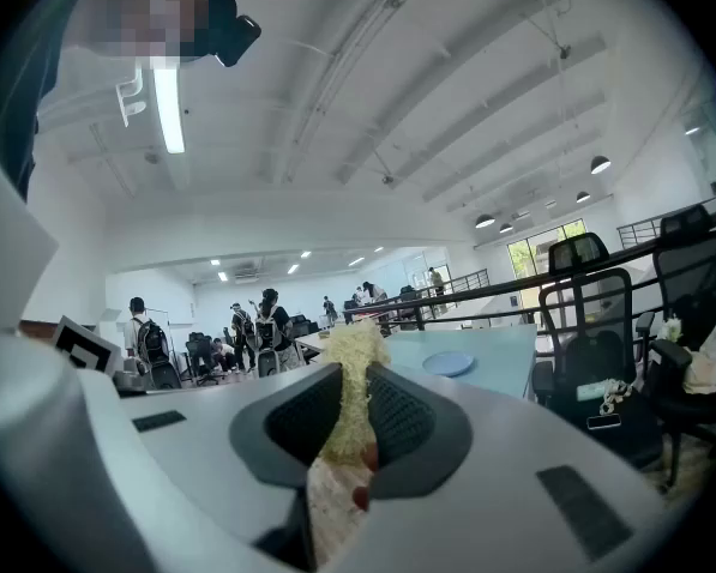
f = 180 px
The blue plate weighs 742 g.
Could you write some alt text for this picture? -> A gripper holds a fuzzy pale yellow object in a bright open room with tables, mesh chairs and several people in the background.
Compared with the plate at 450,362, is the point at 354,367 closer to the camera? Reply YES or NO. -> YES
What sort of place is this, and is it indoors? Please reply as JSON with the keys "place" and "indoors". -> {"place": "open office or workspace", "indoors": true}
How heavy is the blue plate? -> 742 g
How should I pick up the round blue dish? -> Grip it gently by the rim and keep it level as you lift it.
